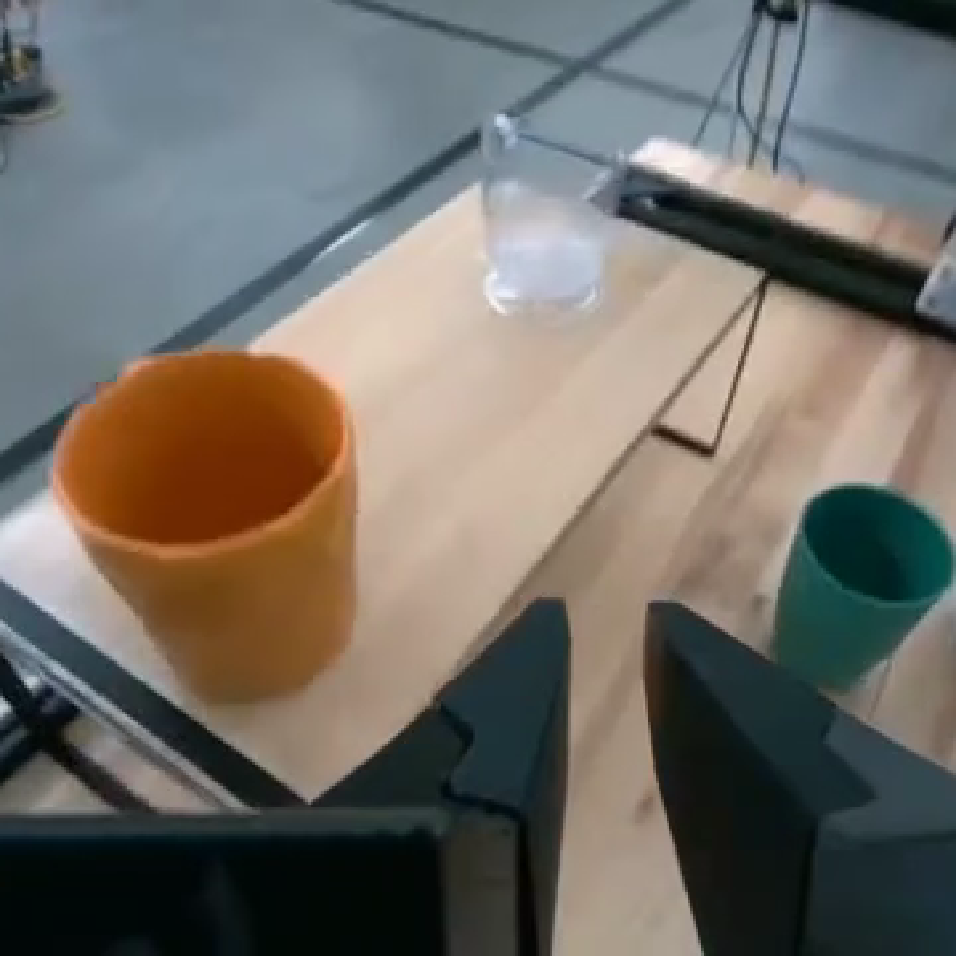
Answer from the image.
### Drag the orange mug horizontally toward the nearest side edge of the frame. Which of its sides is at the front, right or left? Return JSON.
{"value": "left"}

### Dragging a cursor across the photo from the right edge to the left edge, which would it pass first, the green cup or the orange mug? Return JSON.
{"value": "the green cup"}

